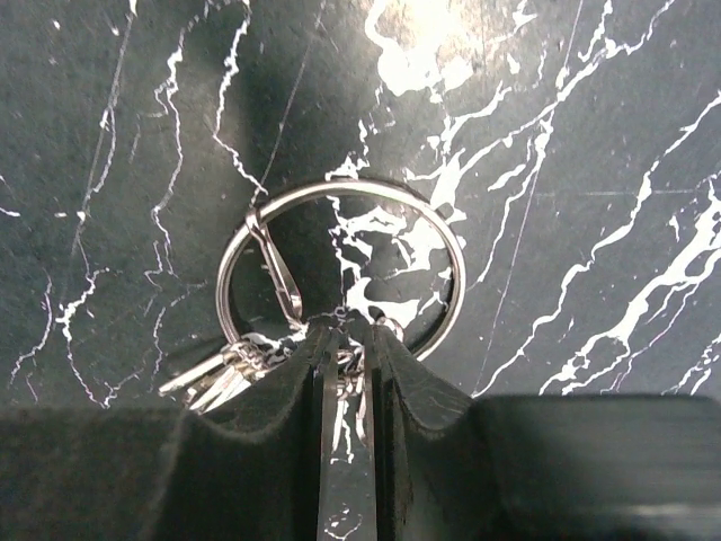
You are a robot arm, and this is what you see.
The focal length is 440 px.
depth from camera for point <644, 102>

128 millimetres

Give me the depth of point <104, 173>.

120 millimetres

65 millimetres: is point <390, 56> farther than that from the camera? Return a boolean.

True

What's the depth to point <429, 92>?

119 millimetres

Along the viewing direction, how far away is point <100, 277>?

137 millimetres

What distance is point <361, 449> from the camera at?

203 millimetres

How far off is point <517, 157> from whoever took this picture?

132 millimetres

